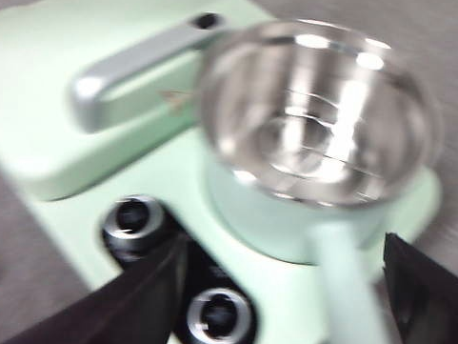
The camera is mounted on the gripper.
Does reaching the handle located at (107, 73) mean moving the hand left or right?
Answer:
left
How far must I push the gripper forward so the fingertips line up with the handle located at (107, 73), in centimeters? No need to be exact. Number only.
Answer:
18
